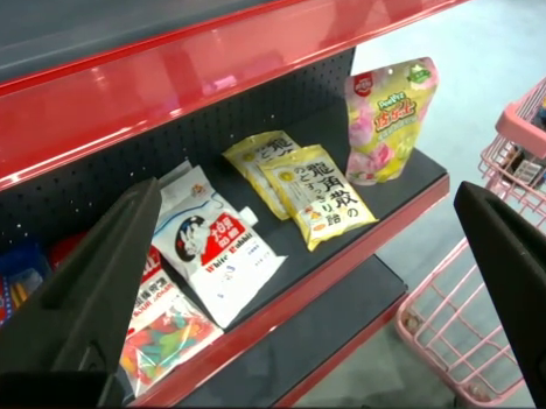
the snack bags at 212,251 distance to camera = 55.7 cm
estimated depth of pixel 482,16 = 240.3 cm
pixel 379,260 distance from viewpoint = 105.0 cm
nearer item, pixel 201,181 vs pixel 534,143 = pixel 534,143
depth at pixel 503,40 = 218.6 cm
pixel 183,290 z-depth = 54.5 cm
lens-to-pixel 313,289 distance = 60.1 cm
